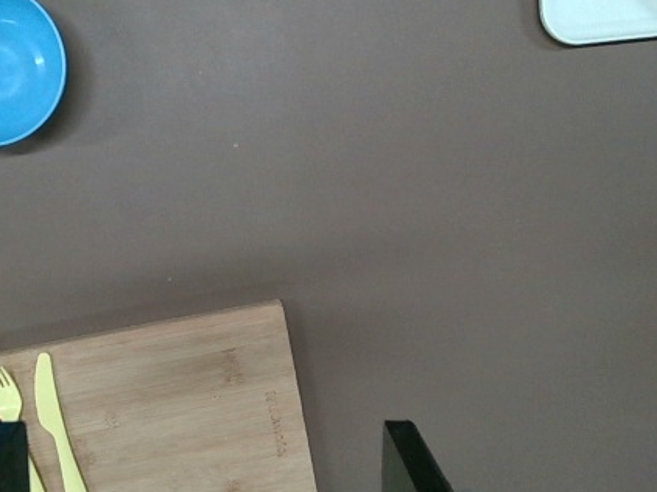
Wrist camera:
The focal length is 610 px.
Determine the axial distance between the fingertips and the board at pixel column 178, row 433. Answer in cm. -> 39.4
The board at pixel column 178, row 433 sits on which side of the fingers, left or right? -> left
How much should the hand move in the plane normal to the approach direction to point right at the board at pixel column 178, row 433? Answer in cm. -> 5.4 to the left, 18.8 down
